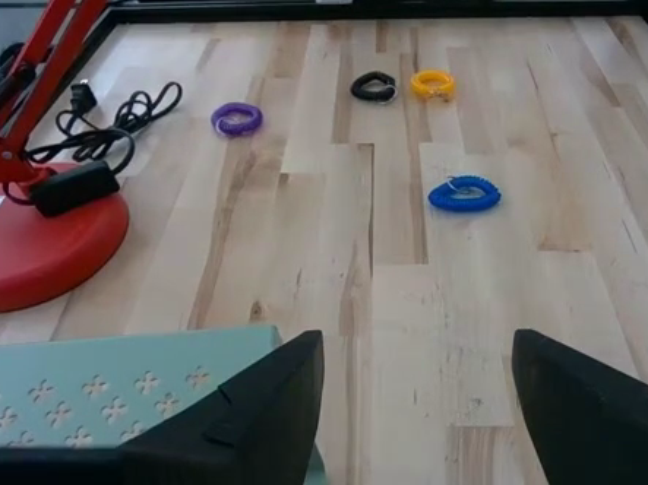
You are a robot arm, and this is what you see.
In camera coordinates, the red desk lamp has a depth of 360 millimetres.
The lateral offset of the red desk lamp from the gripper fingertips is 285 millimetres left.
